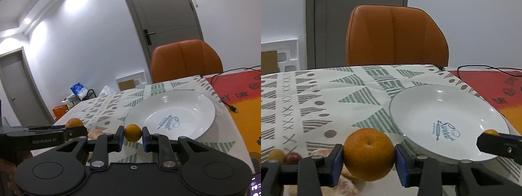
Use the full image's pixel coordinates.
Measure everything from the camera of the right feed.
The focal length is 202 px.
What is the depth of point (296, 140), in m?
0.274
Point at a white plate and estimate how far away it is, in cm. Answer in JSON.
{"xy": [415, 107], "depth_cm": 35.8}
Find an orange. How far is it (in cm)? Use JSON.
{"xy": [369, 154], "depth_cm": 12.9}
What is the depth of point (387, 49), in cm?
81.8
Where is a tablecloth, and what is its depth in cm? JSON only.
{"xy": [270, 107], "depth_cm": 35.2}
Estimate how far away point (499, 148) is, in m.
0.146
